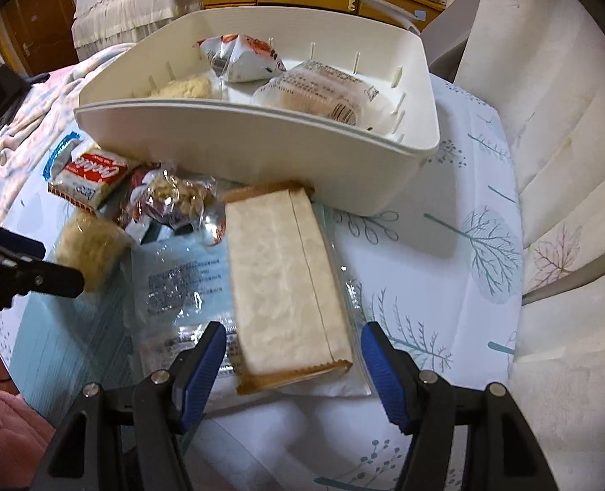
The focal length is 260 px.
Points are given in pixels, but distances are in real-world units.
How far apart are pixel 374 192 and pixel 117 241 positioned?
0.606 ft

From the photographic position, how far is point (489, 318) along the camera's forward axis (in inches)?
6.63

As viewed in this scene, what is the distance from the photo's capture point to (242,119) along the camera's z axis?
0.127m

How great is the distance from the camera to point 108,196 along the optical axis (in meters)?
0.189

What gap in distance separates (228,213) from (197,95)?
0.160 metres

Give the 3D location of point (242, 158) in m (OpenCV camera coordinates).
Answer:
(-0.040, -0.059, 0.163)

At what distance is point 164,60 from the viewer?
23.4 cm

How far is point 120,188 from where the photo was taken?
19.4 cm

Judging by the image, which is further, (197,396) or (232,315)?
(232,315)

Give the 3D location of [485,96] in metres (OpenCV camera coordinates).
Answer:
(0.327, -0.269, 0.310)

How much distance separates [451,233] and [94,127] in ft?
1.090

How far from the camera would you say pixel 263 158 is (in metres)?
0.157

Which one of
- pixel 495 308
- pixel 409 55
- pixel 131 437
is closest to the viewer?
pixel 131 437

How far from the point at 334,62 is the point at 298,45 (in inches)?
2.14

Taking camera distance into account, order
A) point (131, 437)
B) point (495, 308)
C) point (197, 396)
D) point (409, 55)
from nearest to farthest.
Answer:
point (197, 396), point (131, 437), point (495, 308), point (409, 55)

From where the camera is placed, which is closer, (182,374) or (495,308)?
(182,374)

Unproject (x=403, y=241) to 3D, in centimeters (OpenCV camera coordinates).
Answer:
(8.0, -0.4, 19.2)

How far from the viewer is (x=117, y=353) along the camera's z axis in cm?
14.3

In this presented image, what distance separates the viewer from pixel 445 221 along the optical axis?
0.203 metres

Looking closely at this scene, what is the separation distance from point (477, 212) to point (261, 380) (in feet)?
0.787

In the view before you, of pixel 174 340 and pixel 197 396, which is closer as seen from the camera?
pixel 197 396

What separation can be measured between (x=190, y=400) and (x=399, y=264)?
16.5 centimetres

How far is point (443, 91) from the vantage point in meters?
0.301
